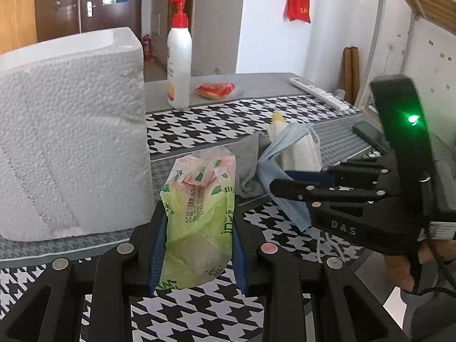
**Question:** the green tissue packet at 200,215 broader than 2.7 inches
Answer yes or no.
**Answer:** No.

**Question:** What's the camera depth reading for the green tissue packet at 200,215, in inches?
**Answer:** 3.9

**Question:** As seen in the photo, which lies farther from the camera: the dark phone at 372,134 or the white foam block at 47,143?
**Answer:** dark phone

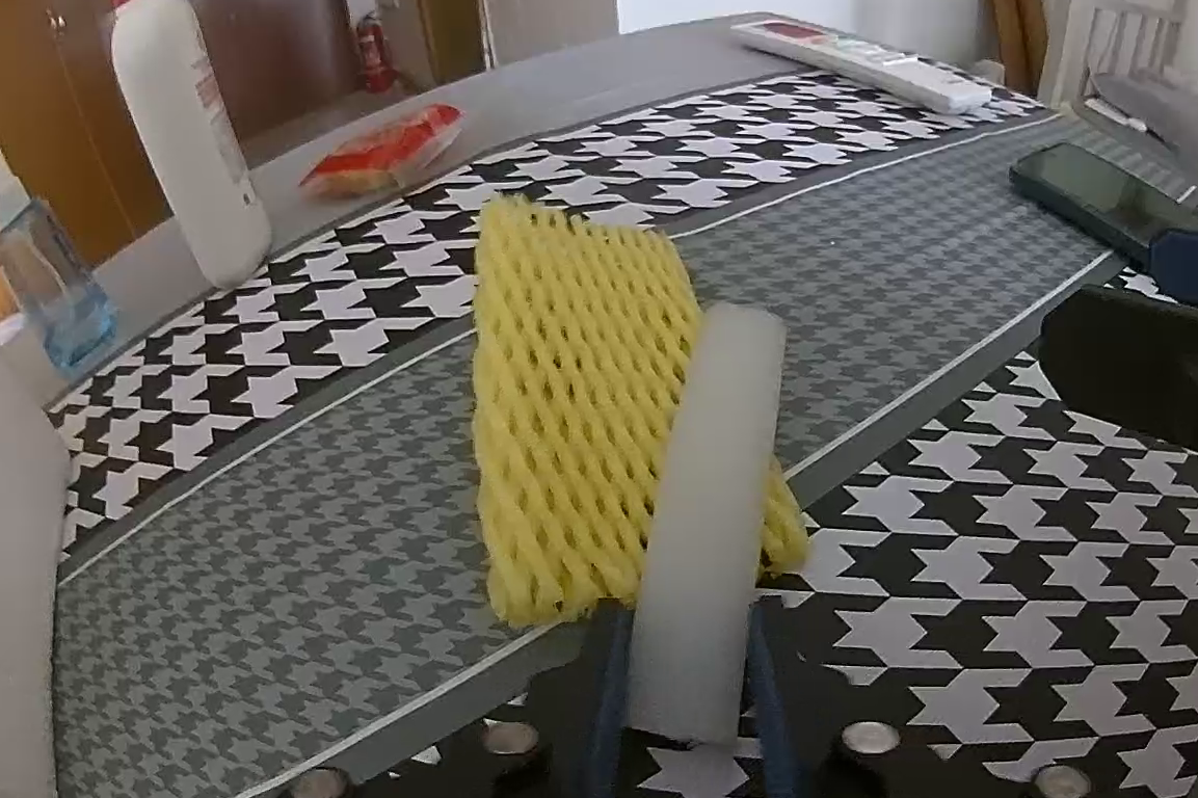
**Question:** the white foam roll at 712,508 broader than 1.5 inches
Answer yes or no.
**Answer:** No.

**Question:** What's the camera depth reading for the white foam roll at 712,508, in inches?
**Answer:** 5.0

